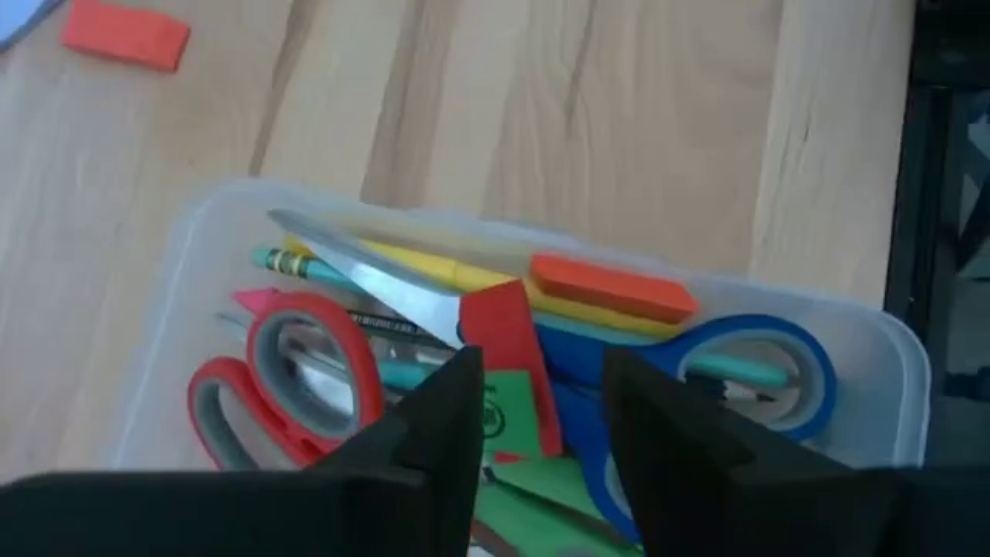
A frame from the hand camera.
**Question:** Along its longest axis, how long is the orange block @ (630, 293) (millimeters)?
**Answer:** 47 millimeters.

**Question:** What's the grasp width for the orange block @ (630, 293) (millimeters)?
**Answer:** 11 millimeters.

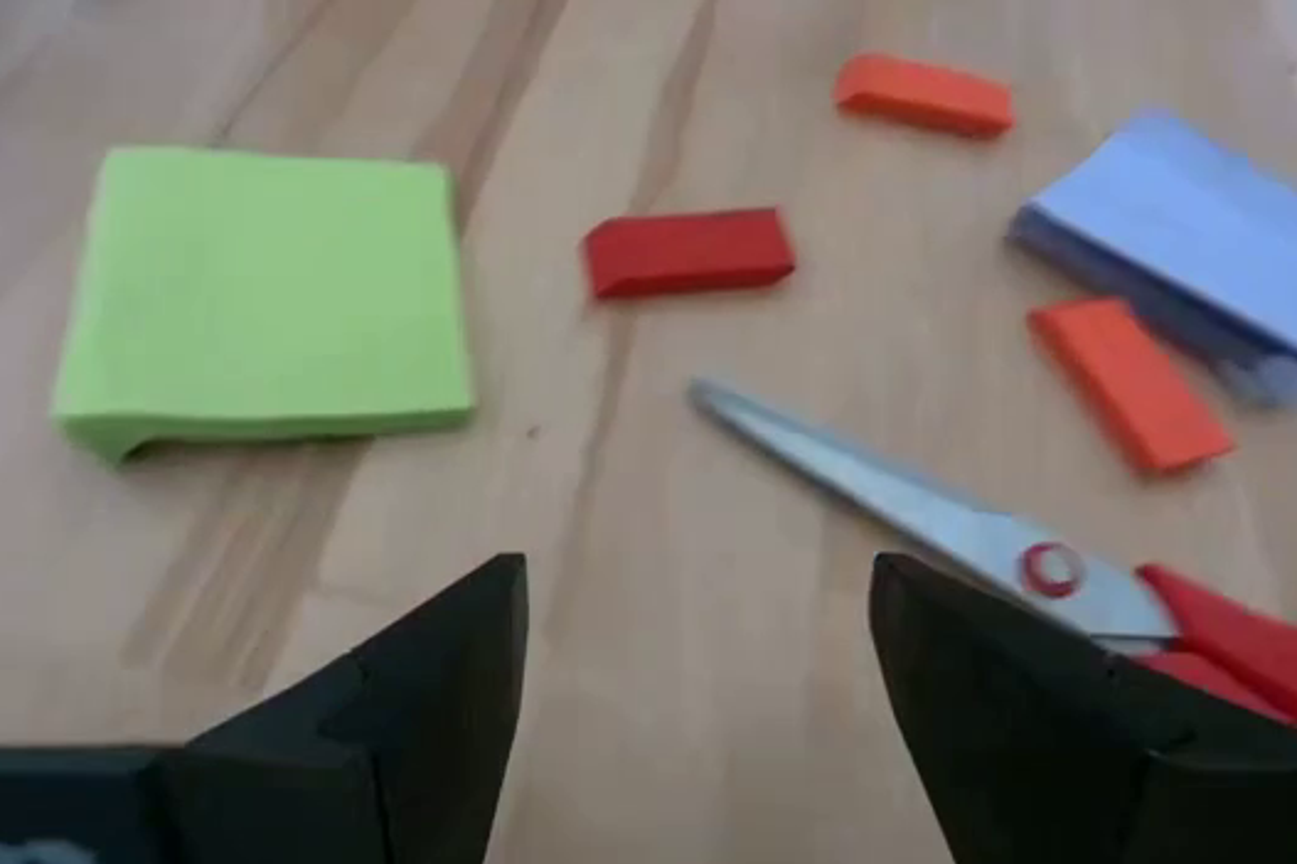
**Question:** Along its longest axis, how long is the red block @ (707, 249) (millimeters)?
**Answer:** 49 millimeters.

